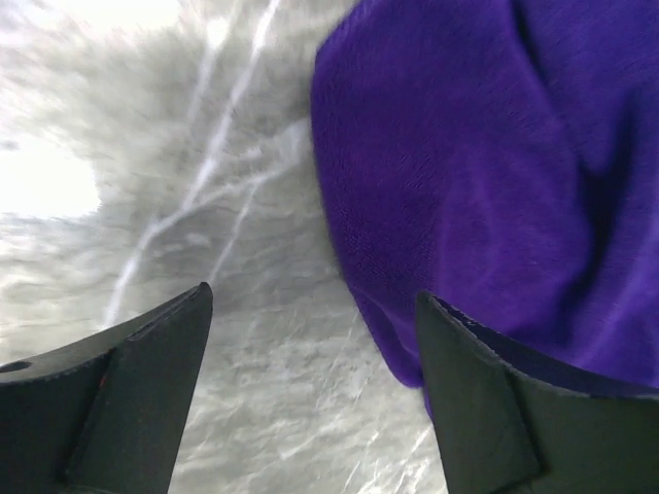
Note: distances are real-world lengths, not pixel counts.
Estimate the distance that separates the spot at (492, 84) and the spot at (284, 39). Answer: Just about 0.084 metres.
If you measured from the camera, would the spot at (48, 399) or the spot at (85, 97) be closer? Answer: The spot at (48, 399), I think.
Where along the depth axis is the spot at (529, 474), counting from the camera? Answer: I'd say 0.066 metres.
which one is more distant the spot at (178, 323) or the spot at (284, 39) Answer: That's the spot at (284, 39).
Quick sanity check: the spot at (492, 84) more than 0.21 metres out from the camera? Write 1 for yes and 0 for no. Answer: 0
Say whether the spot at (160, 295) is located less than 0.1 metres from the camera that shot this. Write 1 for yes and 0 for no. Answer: 0
